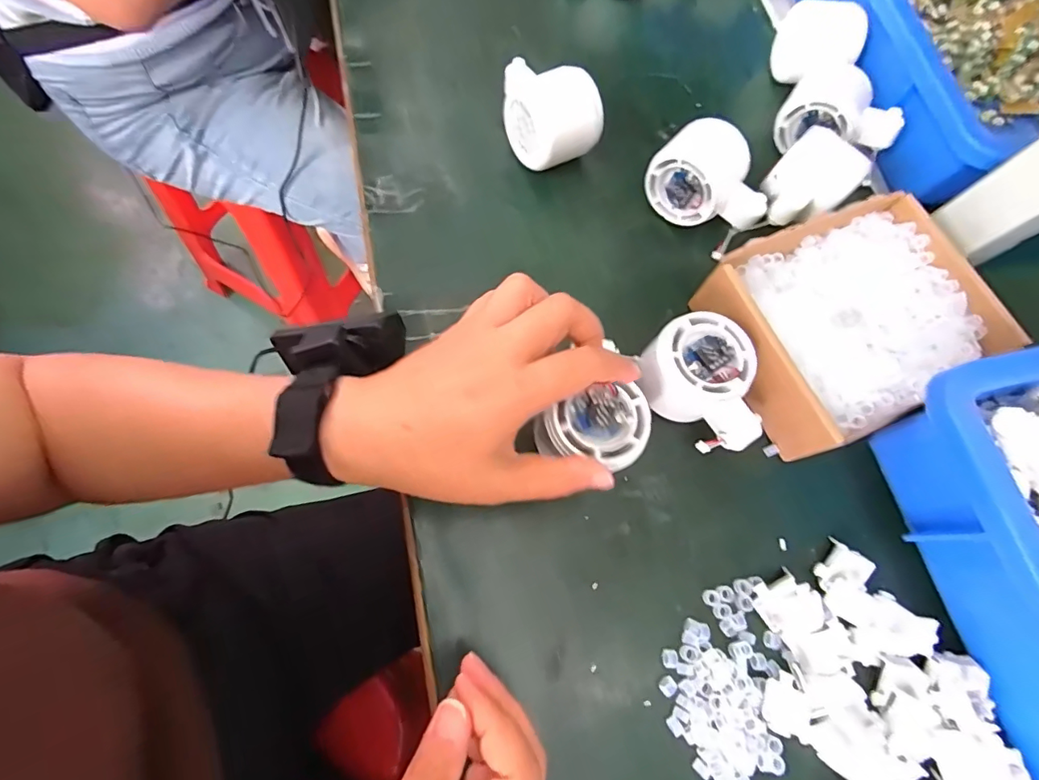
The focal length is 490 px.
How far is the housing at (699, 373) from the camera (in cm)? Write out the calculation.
Edges: (701, 311), (702, 452)
Physical size ≈ 8.8 cm
Size in pixels = √((702 - 701)² + (452 - 311)²) = 141 px
Depth = focal length · physical size / size in pixels = 490 · 8.8 / 141 = 30.6 cm
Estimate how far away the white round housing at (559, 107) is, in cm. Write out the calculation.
Edges: (553, 68), (553, 167)
Physical size ≈ 7.5 cm
Size in pixels = 167 - 68 = 99 px
Depth = focal length · physical size / size in pixels = 490 · 7.5 / 99 = 37.1 cm
